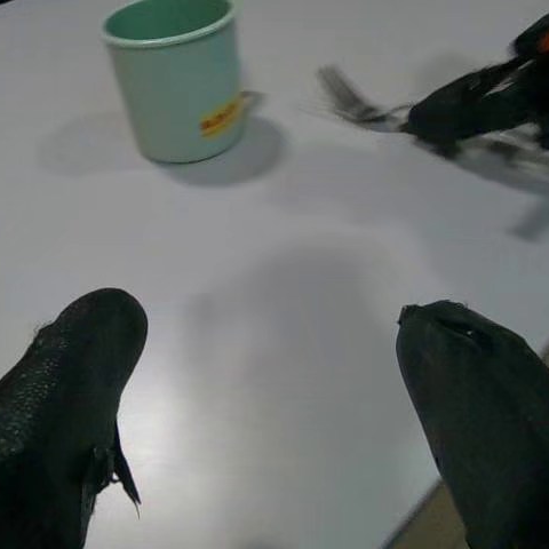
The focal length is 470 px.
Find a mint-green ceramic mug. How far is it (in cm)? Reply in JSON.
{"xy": [170, 46], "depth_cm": 23.3}
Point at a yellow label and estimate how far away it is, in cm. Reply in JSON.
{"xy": [219, 120], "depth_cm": 27.8}
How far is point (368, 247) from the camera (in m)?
0.226
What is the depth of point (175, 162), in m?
0.288
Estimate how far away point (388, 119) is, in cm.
29.6
